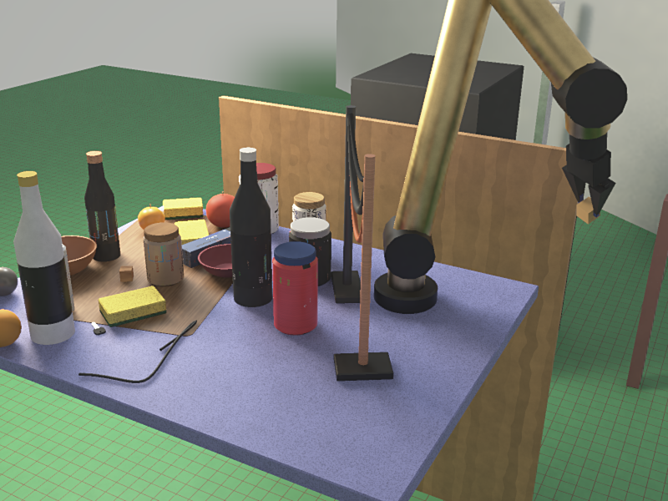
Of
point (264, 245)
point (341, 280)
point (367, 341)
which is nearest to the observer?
point (367, 341)

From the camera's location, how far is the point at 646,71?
3862 millimetres

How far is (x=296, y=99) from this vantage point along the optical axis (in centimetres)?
642.3

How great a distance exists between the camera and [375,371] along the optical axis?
4.178 ft

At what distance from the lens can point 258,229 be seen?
1.431 metres

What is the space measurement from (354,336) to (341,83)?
18.279 ft

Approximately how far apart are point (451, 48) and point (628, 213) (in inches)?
124.27

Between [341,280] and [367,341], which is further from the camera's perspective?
[341,280]

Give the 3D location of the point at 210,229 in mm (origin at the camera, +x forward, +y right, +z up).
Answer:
(1827, -290, 50)

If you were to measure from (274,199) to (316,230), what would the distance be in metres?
0.269

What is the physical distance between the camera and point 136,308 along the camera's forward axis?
4.688 ft

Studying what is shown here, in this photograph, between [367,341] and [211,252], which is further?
[211,252]

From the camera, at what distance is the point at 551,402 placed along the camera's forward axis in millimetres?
2674

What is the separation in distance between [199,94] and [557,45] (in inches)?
220.88

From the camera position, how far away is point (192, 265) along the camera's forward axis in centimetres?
163.9

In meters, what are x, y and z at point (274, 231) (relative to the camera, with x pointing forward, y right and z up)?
(1.799, -0.138, 0.043)

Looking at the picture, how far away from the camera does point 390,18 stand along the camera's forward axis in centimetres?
585.3
